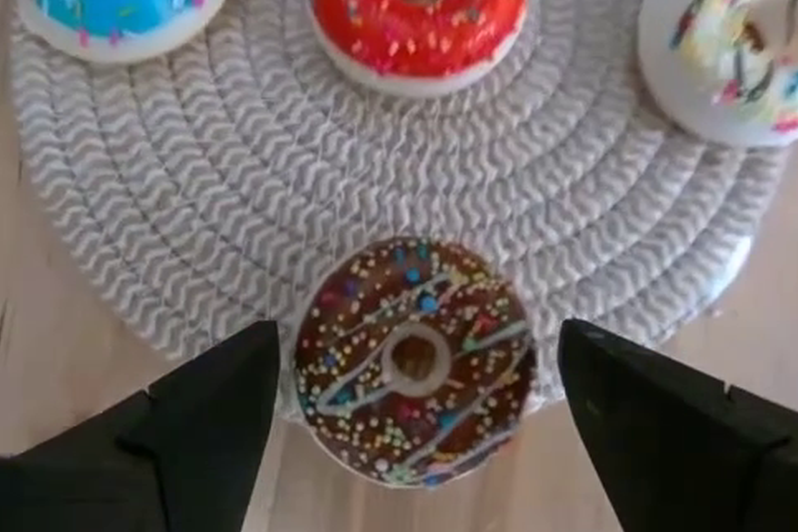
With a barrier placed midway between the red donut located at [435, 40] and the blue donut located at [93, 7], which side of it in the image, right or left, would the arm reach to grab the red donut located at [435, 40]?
right

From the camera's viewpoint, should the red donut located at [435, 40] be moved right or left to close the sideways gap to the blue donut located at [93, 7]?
left

